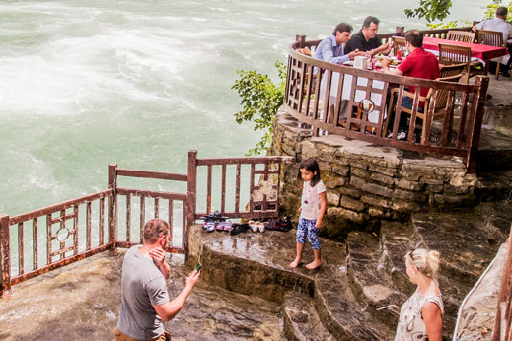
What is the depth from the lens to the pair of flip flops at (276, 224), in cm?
741.4
